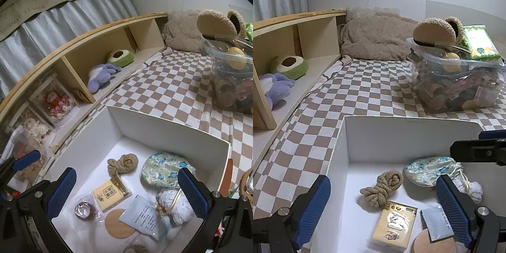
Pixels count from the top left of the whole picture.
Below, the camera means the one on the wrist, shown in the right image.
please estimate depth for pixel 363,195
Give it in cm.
I'd estimate 28.7 cm.
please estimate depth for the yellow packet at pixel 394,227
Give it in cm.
I'd estimate 21.4 cm.
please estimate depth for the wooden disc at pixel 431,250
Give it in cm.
I'd estimate 18.9 cm.
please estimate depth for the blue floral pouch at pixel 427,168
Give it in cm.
I'd estimate 31.0 cm.
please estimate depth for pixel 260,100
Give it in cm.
I'd estimate 33.1 cm.
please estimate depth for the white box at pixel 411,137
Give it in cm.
I'd estimate 31.2 cm.
